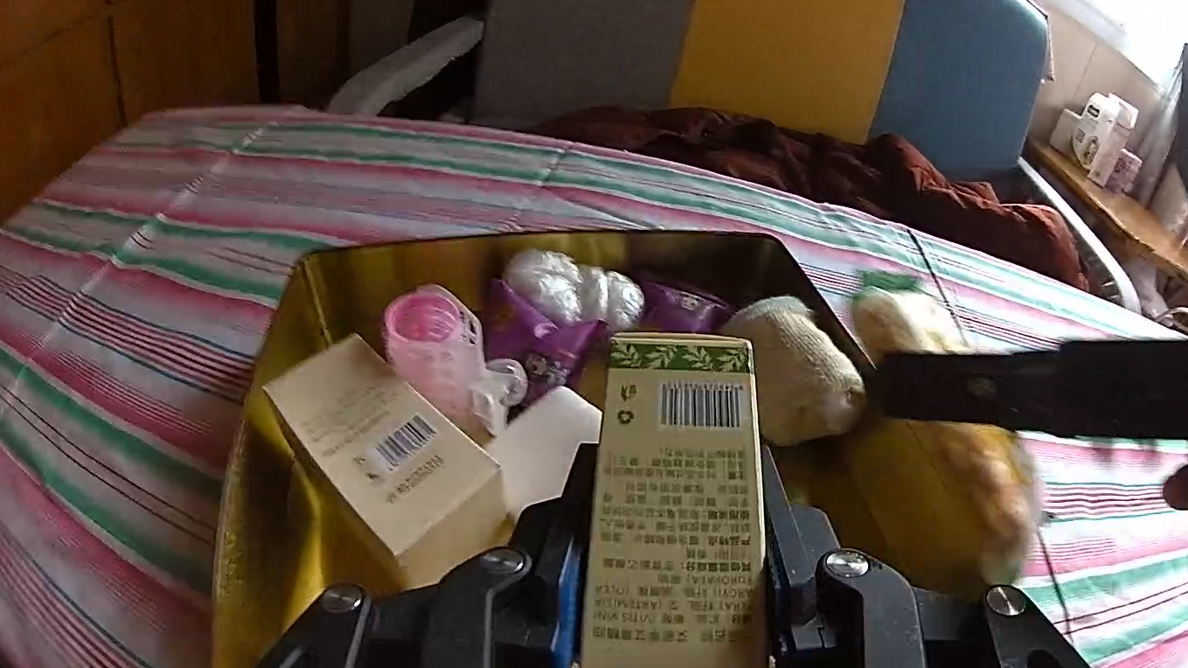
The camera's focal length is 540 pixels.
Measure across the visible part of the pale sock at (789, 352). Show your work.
Actual size: about 7.6 cm
Endpoints: (768, 298), (823, 437)
Size in pixels = sqrt((823 - 768)^2 + (437 - 298)^2) = 149 px
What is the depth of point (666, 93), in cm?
90.2
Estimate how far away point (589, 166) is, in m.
0.444
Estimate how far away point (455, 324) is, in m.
0.201
